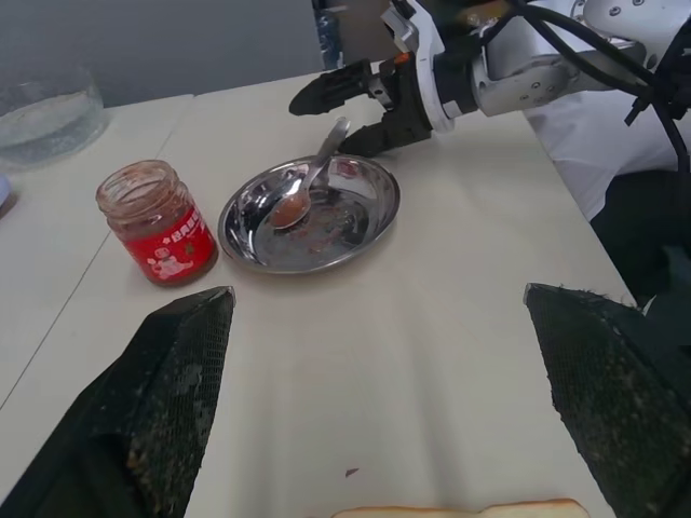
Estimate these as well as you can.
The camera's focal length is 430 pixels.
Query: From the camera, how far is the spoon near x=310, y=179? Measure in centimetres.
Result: around 35.6 centimetres
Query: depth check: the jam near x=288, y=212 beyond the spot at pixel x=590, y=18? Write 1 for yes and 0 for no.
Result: 1
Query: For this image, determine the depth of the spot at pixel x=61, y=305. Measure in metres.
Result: around 0.322 metres
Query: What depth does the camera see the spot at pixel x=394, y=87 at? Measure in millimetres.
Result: around 317 millimetres
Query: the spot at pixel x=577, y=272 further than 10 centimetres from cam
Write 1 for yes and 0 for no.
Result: 1
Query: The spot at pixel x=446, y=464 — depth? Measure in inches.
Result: around 7.8 inches
